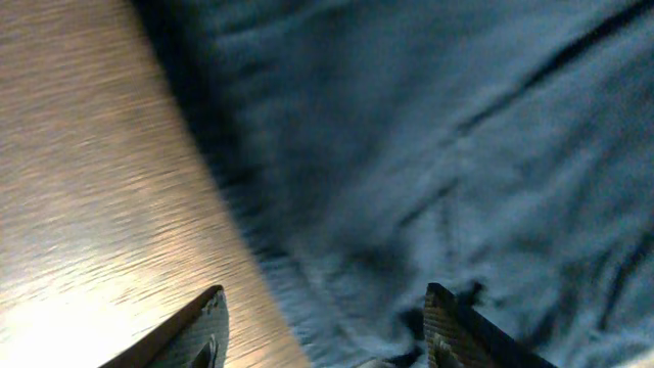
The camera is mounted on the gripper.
> For alignment with the fabric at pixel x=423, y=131, would you move the gripper left or right?
With the gripper as reference, the fabric sits to the right.
> How much more must the gripper move forward for its fingers to be level with the fabric (inches)?
The axial distance from the jaws to the fabric is 2.1 in.
> In the gripper's own coordinates, how far up or down is the fabric from its approach axis (inches)?
The up/down move of the end effector in its own frame that lines it up with the fabric is 1.4 in up.
